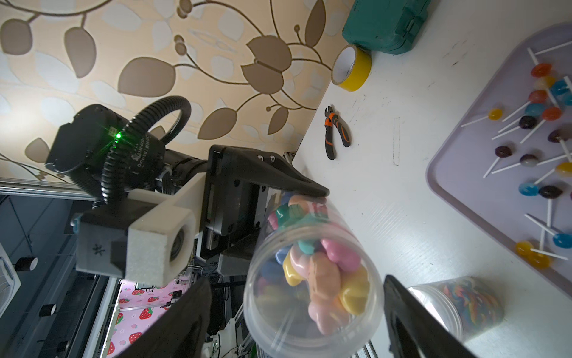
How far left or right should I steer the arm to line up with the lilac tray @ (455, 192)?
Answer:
right by 23.3 centimetres
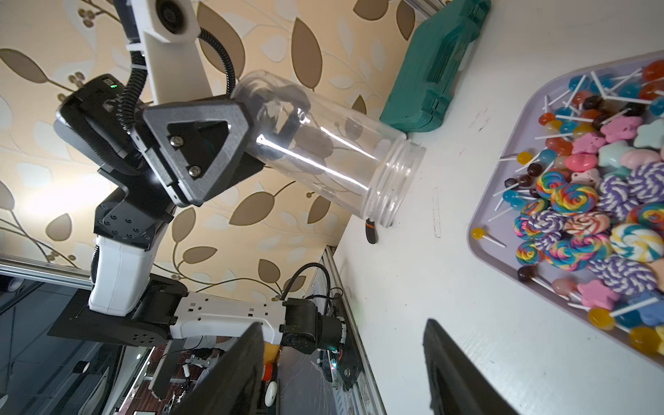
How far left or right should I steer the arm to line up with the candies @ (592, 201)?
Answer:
right by 22.2 centimetres
